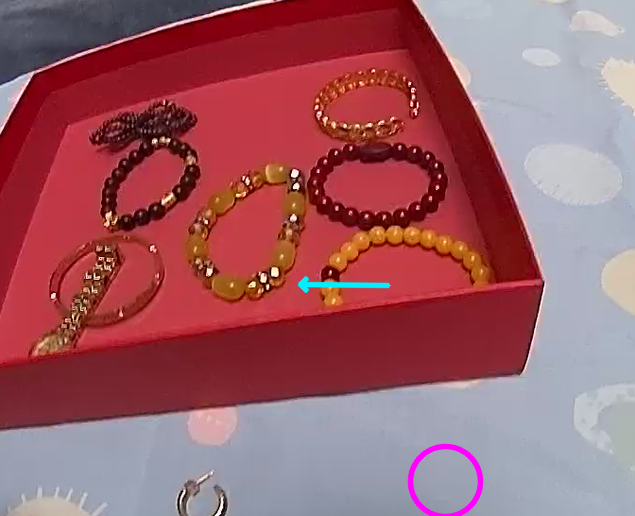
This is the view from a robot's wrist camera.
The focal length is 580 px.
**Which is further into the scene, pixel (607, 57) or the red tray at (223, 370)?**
Pixel (607, 57).

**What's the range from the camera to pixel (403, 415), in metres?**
Roughly 0.195 m from the viewpoint.

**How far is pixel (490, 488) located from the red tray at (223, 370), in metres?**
That's roughly 0.096 m.

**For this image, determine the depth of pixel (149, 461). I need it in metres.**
About 0.198 m from the camera.

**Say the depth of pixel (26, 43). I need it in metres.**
Maybe 0.825 m.

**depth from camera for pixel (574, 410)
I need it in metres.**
Approximately 0.186 m.

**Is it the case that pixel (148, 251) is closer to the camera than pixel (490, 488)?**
No

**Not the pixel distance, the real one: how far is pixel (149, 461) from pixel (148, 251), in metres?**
The distance is about 0.110 m.

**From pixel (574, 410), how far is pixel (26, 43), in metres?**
Close to 0.930 m.

